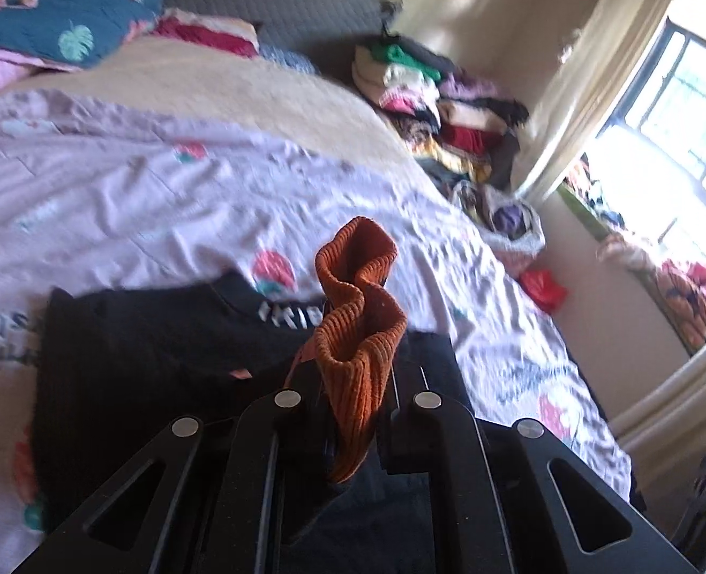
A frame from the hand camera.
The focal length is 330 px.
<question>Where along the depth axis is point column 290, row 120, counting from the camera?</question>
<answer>About 78 cm.</answer>
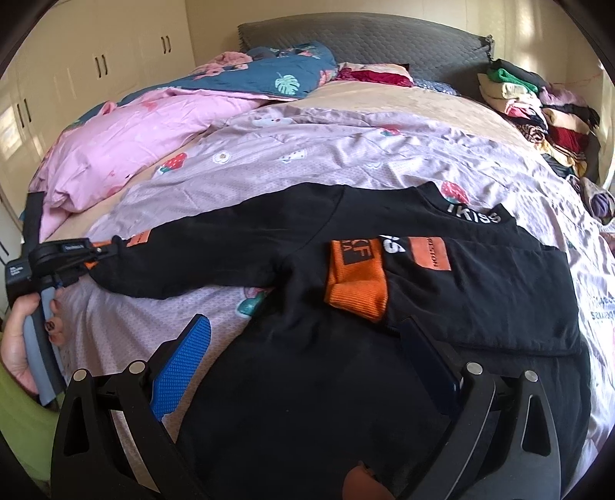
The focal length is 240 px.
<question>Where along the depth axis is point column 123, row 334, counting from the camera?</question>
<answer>About 19 cm.</answer>
